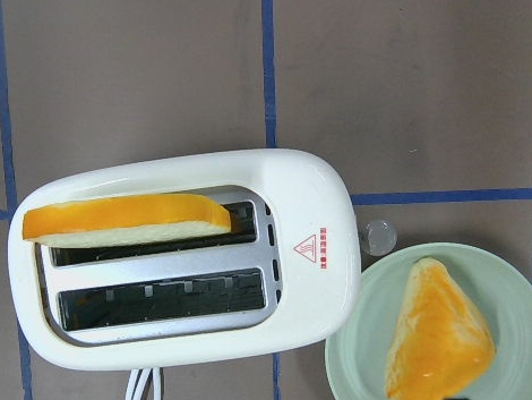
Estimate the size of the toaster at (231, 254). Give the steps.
True span ≈ 22.2 cm
Opposite edges: (11, 282), (358, 238)
Span in the image = √((358 − 11)² + (282 − 238)²) = 350 px
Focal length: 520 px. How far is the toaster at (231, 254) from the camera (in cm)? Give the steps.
Distance from the camera = focal length × true span / span in the image = 520 × 22.2 / 350 = 33.0 cm
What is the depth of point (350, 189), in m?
0.482
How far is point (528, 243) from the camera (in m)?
0.480
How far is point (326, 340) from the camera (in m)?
0.474
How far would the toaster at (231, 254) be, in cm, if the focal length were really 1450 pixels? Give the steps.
Distance from the camera = focal length × true span / span in the image = 1450 × 22.2 / 350 = 92.0 cm
